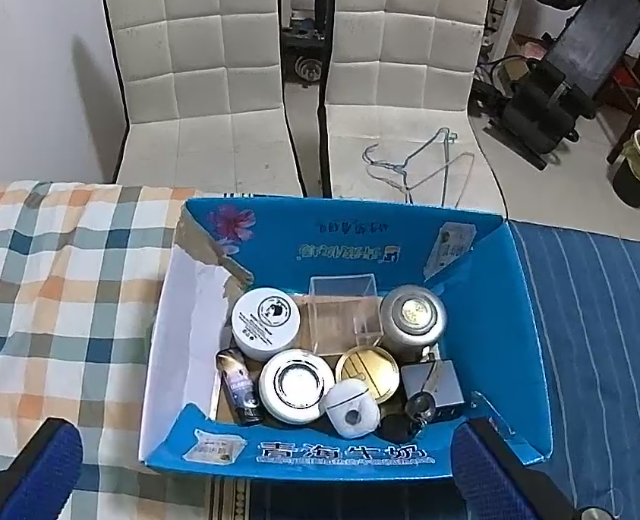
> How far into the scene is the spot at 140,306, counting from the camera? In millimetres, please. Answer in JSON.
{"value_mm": 482}
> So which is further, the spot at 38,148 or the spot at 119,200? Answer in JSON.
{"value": "spot at 38,148"}
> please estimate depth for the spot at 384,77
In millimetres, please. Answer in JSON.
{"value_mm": 1099}
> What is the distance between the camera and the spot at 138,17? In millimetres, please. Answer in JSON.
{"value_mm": 882}
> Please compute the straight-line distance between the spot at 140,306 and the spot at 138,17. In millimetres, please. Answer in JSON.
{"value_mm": 746}
